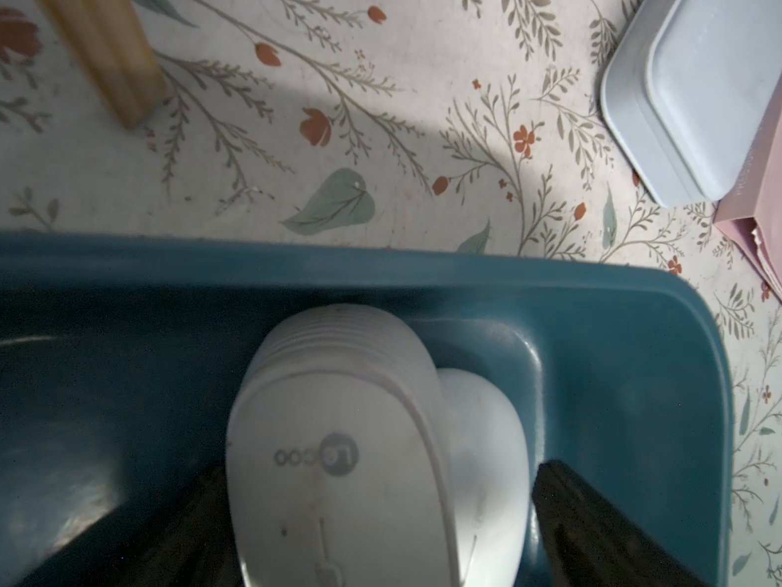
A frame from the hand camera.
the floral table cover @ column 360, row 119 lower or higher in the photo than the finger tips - higher
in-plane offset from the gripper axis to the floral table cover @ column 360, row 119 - 1 centimeter to the left; 9 centimeters up
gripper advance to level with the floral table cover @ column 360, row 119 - 7 centimeters
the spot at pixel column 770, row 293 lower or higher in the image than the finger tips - higher
